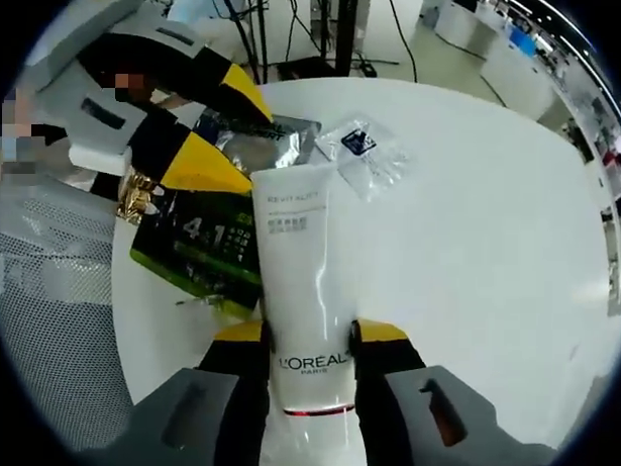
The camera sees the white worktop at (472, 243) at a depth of 13.6 centimeters.
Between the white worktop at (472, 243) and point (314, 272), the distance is 13.0 centimeters.
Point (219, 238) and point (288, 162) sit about 7.4 centimeters from each other.
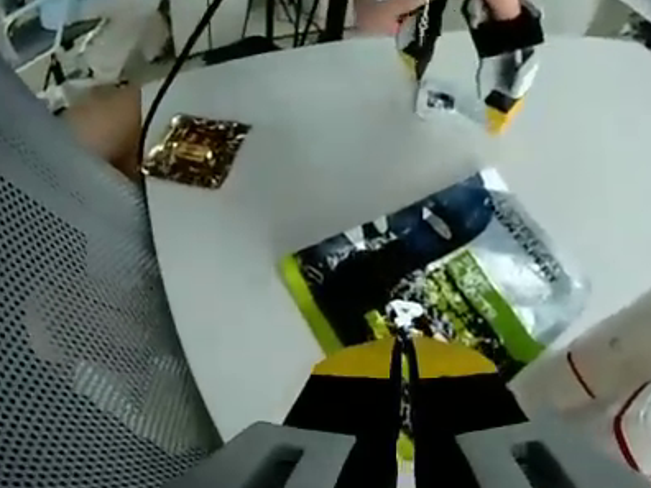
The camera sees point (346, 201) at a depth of 20.8 centimeters.
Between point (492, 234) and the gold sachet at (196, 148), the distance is 20.2 centimeters.
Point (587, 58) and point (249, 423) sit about 63.4 centimeters from each other.
